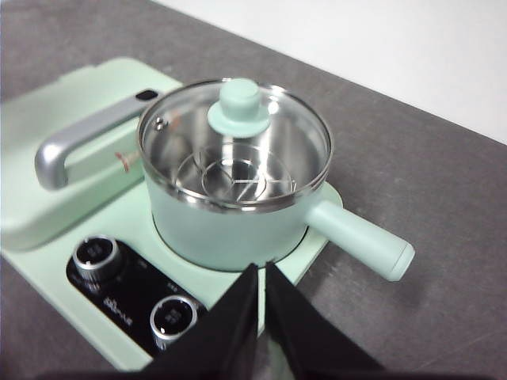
Width-wise, the lid at (192, 144) comes in at 3.8 inches.
